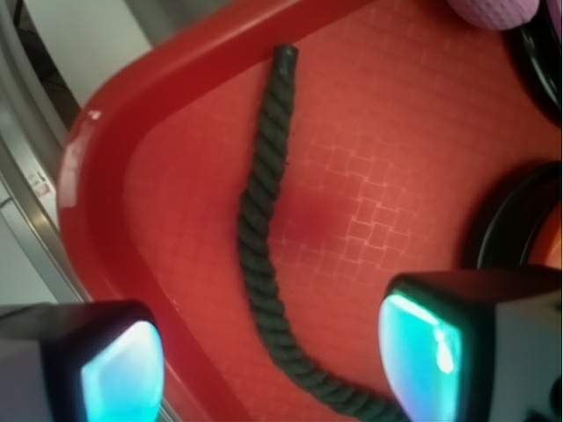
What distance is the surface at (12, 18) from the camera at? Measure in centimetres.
10.7

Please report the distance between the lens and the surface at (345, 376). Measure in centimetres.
12.5

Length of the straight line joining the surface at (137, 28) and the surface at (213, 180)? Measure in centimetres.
6.9

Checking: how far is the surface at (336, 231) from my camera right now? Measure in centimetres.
11.6

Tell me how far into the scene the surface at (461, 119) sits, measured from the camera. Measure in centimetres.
11.0

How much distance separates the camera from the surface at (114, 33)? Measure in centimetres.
11.1

